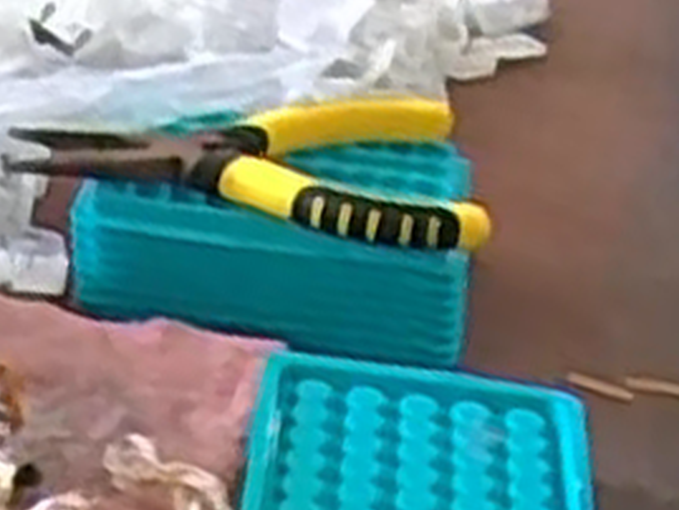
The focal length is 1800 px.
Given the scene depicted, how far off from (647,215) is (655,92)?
0.14m

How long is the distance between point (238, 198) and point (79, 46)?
15.7 centimetres

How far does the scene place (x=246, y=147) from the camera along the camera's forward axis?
60.7cm

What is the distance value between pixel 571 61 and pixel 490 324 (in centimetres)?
28.3

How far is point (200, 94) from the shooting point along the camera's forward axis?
64.7 centimetres

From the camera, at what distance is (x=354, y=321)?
0.60 m

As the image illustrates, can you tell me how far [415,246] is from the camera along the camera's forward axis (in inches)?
22.90

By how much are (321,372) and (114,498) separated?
0.08 metres

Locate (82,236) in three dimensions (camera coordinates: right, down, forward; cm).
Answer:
(-8.6, -0.6, 59.7)

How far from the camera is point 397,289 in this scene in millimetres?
590

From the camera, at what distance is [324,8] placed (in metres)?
0.70

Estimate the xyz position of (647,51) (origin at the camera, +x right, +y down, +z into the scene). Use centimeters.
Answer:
(15.6, -10.3, 91.7)

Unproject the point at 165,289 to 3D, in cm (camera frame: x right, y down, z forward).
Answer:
(-5.8, 1.1, 60.1)

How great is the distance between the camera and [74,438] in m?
0.52

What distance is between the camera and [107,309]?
1.984 feet

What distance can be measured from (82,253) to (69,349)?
46mm

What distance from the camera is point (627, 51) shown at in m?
0.91
